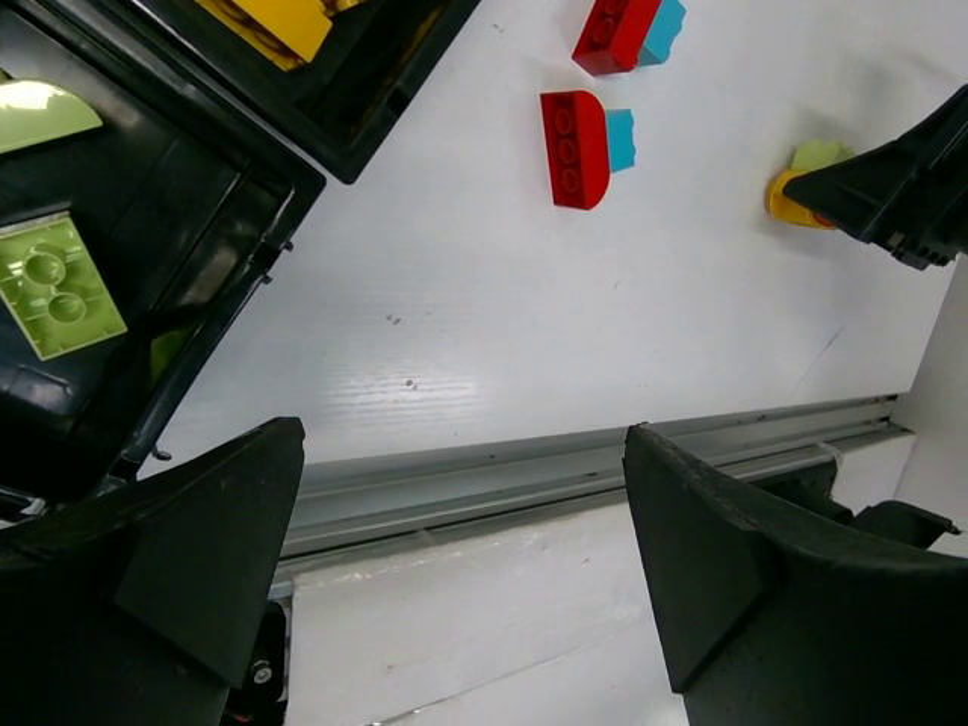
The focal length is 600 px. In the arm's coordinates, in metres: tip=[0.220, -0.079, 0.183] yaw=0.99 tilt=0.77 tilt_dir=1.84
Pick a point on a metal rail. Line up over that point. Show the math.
Metal rail: pixel (575, 462)
Going straight down, the gripper lands at: (279, 300)
Offset right in the picture: about 0.210 m
Offset up in the picture: about -0.152 m
Picture right, in the arm's axes = (cos(yaw), sin(yaw)) = (cos(0.99), sin(0.99)) = (0.549, 0.836)
Picture up, in the arm's axes = (-sin(yaw), cos(yaw)) = (-0.836, 0.549)
Move = offset right * picture right + offset up * picture up = 0.210 * (0.549, 0.836) + (-0.152) * (-0.836, 0.549) = (0.242, 0.092) m
New position = tip + move = (0.220, -0.079) + (0.242, 0.092) = (0.462, 0.013) m
Distance to move = sqrt(0.242^2 + 0.092^2) = 0.259 m
Lined up to begin with (within 0.02 m)? 0.259 >= 0.02, so no
